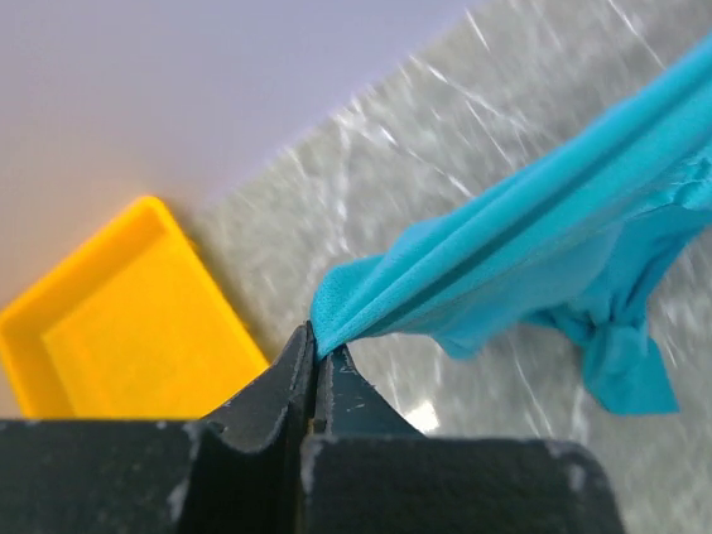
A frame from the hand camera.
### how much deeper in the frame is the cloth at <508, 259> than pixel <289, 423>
Approx. 0.054 m.

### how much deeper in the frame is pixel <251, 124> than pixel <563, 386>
Approx. 0.104 m.

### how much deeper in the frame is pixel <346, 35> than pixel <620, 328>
Approx. 0.112 m.

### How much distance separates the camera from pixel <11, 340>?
Approx. 0.536 m.

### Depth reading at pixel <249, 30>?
Approx. 0.479 m.

